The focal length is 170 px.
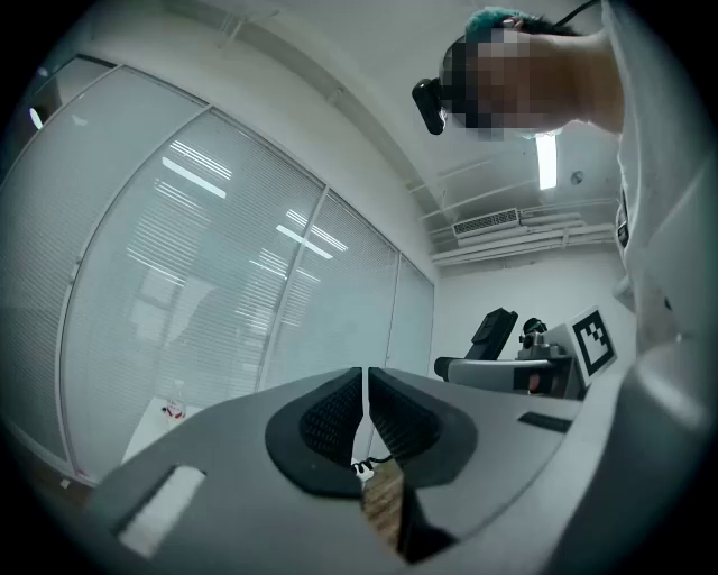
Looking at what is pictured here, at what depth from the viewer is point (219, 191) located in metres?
0.708

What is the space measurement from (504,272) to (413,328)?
5.949ft

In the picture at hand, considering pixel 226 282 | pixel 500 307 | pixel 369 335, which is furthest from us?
pixel 500 307

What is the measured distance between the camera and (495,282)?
2.213 meters

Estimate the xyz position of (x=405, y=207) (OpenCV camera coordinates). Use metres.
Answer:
(0.627, -1.096, 2.156)

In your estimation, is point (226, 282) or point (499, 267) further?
point (499, 267)

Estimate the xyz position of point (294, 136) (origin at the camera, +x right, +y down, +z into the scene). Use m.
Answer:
(-0.519, -1.197, 1.031)

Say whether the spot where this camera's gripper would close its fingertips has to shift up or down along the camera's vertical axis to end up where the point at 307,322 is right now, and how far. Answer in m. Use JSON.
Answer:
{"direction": "down", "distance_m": 0.177}

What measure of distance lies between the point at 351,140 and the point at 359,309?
70.27 inches

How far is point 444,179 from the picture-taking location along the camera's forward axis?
1881mm

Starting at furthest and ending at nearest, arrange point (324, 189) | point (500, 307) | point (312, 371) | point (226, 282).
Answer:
point (500, 307)
point (324, 189)
point (312, 371)
point (226, 282)

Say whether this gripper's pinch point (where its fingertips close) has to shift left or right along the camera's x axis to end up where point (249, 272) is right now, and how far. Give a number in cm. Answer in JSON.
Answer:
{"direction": "left", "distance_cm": 61.1}

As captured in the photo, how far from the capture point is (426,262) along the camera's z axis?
7.993 feet

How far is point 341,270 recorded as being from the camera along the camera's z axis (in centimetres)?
129.3

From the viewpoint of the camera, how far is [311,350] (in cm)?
103.4

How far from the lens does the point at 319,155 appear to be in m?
1.199

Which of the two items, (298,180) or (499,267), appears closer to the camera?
(298,180)

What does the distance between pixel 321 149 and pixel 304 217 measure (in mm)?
719

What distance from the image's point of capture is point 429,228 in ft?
8.845

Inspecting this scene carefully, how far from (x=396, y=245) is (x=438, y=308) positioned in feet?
4.312

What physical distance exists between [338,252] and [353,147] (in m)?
1.259

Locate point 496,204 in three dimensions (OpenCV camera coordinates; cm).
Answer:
(204.9, -123.3, 198.8)

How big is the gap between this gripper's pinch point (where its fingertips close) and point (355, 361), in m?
1.279

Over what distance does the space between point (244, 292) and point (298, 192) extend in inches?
30.88

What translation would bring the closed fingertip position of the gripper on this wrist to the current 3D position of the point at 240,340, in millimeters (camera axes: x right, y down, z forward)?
(-630, 228, 647)

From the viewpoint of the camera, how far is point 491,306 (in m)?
2.103

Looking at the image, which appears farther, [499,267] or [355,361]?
[499,267]
